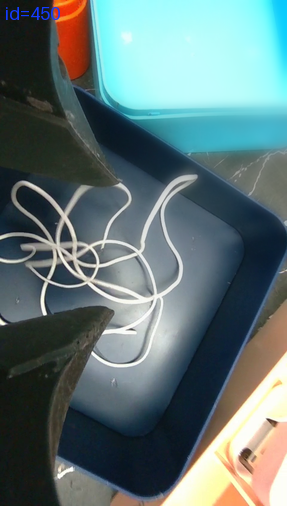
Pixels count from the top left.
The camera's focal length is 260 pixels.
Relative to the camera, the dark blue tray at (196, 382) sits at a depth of 17.6 cm.
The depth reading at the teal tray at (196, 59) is 23.5 cm.
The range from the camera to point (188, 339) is 20.3 cm.
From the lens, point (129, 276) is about 20.1 cm away.
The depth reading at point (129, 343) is 19.6 cm.
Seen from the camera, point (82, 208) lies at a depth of 20.2 cm.
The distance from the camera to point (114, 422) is 18.8 cm.
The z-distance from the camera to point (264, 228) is 18.2 cm.
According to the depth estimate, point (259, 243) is 19.5 cm from the camera.
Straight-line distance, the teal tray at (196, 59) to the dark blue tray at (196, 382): 27.2 cm.
